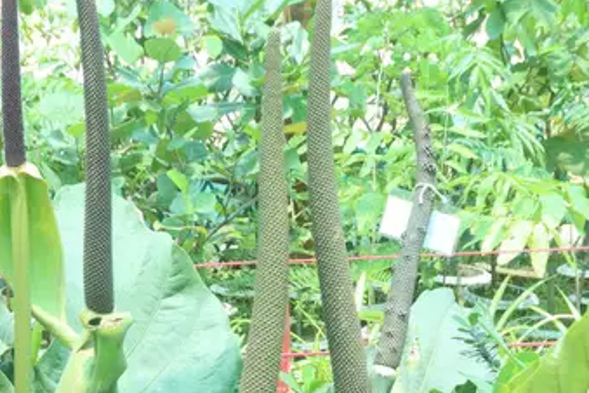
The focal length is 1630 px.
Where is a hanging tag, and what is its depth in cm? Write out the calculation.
Position in the image: (435, 228)
Edge pixels: (384, 213), (456, 239)
Span in the image = sqrt((456 - 384)**2 + (239 - 213)**2) = 77 px
True span ~ 8.0 cm
Distance = focal length * true span / span in the image = 1630 * 8.0 / 77 = 169.4 cm
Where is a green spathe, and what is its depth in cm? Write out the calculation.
Position in the image: (37, 235)
Edge pixels: (2, 167), (61, 319)
Span in the image = sqrt((61 - 2)**2 + (319 - 167)**2) = 163 px
True span ~ 14.0 cm
Distance = focal length * true span / span in the image = 1630 * 14.0 / 163 = 140.0 cm
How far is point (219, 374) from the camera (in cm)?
159.6
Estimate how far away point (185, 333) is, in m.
1.626
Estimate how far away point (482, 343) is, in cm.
155.2
